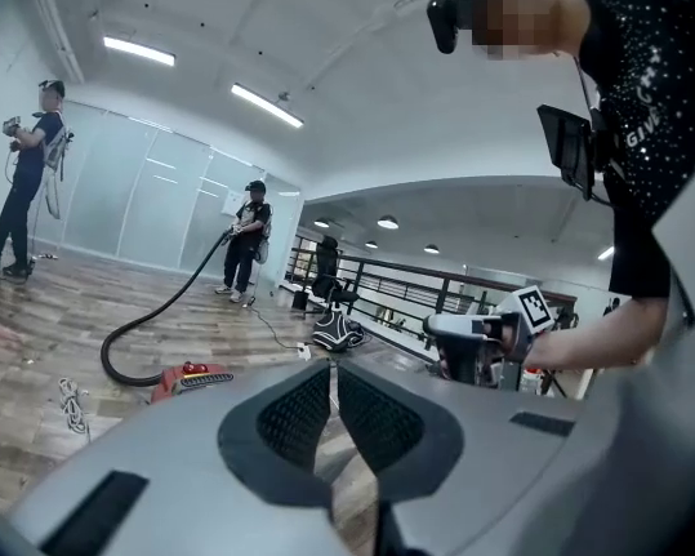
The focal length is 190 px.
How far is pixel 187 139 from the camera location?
2360 millimetres

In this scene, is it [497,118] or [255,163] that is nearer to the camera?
[497,118]

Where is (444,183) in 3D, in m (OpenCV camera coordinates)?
(1.319, -1.246, 2.309)

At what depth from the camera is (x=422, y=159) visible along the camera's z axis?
2427 millimetres

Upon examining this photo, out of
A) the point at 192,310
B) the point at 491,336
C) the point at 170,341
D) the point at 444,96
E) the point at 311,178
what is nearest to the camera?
the point at 491,336

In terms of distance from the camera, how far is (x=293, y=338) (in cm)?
182.8

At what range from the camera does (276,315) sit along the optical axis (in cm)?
237.5

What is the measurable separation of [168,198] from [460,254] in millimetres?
8452

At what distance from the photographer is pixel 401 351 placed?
2.196 m

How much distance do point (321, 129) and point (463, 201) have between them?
385.6 cm

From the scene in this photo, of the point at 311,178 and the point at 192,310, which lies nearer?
the point at 192,310

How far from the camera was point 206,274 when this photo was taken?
10.499 ft

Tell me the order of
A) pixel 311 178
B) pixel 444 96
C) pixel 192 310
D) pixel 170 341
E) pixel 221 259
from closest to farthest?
pixel 170 341 → pixel 192 310 → pixel 444 96 → pixel 221 259 → pixel 311 178

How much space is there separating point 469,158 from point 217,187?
4.158 metres

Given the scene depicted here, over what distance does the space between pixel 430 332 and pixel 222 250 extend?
3990mm

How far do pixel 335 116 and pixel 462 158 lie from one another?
107.23 inches

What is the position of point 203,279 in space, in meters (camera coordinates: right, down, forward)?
(-2.594, 0.064, 3.006)

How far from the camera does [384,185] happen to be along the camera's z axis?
2.850m

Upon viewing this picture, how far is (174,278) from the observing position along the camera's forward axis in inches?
96.58

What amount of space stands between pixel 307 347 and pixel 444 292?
5.334 ft

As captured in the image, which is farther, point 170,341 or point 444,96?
point 444,96

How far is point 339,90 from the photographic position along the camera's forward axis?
8.431 feet

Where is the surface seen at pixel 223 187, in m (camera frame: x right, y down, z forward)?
(-2.374, -1.710, 3.088)
